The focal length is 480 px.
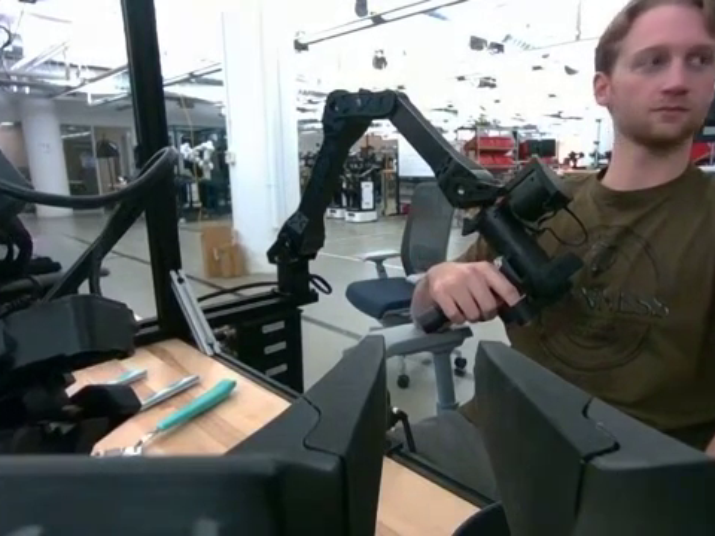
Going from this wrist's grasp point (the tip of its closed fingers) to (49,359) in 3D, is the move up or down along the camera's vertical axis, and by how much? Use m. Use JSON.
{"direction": "down", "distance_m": 0.027}

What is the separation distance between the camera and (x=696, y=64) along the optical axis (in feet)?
1.764

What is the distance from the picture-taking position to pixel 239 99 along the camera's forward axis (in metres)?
4.050

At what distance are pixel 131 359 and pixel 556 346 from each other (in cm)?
59.4

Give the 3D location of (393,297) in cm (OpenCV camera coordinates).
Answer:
(18.8, 14.7, 243.8)

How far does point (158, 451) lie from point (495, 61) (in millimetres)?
5285

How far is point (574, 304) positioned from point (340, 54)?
5.082 meters

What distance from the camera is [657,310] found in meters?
0.572

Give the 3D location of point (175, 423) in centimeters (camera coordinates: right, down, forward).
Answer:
(-18.6, 15.9, 50.2)

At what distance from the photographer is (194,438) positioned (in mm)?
478

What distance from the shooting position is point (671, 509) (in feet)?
0.136

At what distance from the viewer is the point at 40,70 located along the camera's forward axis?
4.690 meters

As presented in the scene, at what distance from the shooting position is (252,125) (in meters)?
4.069

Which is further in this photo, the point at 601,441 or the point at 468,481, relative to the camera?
the point at 468,481

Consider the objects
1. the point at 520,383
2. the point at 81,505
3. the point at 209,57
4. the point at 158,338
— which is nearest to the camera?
the point at 81,505

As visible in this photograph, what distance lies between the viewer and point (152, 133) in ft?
2.331

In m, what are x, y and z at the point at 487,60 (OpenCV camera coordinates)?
(1.356, -2.157, 4.932)

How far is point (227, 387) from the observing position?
57.3cm

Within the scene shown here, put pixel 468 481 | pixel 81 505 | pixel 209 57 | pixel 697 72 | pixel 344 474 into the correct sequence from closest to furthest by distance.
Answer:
pixel 81 505 < pixel 344 474 < pixel 468 481 < pixel 697 72 < pixel 209 57

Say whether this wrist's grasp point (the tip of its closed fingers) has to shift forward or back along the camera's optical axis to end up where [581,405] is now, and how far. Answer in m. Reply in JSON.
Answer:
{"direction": "back", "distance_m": 0.038}

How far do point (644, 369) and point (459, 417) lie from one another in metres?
0.261

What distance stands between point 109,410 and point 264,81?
4039 mm

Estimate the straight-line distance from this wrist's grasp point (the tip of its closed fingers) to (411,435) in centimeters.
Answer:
39.4

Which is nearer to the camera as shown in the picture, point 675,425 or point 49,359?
point 49,359

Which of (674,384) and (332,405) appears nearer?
(332,405)

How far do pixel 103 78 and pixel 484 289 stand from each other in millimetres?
5196

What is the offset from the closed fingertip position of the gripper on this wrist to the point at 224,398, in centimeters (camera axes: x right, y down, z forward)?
(-17.0, 13.0, 45.6)
